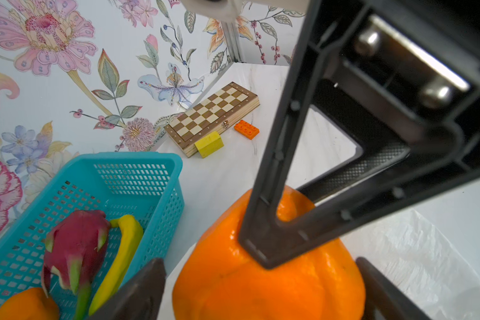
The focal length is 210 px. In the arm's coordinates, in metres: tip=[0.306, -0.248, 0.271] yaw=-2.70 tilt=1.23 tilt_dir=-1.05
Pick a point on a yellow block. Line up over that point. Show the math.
Yellow block: at (209, 143)
Going straight down, the gripper lands at: (256, 272)
Error right in the picture ≈ -0.161 m
Error up in the picture ≈ 0.327 m
Picture right, in the arm's axes = (cos(yaw), sin(yaw)) = (cos(-2.70), sin(-2.70)) = (-0.904, -0.427)
Picture up, in the arm's axes = (-sin(yaw), cos(yaw)) = (0.427, -0.904)
Move = error right × picture right + error up × picture up = -0.161 × (-0.904, -0.427) + 0.327 × (0.427, -0.904) = (0.285, -0.227) m
New position = tip + move = (0.306, -0.248) + (0.285, -0.227) = (0.591, -0.475) m
Length of the move = √(0.285² + (-0.227)²) = 0.364 m
Lined up before moving (within 0.02 m)? 0.364 ≥ 0.02, so no
